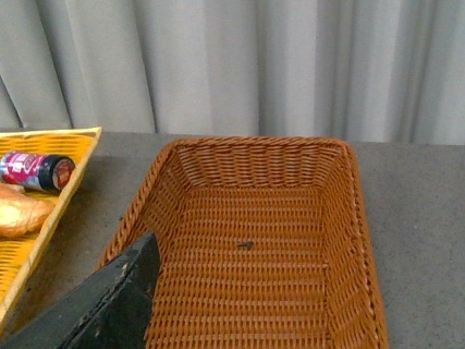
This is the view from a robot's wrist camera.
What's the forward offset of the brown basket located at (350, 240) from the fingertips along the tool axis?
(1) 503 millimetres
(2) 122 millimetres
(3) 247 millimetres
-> 3
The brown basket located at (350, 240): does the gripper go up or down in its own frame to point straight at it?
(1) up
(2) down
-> 2
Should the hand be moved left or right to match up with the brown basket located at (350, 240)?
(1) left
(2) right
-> 2
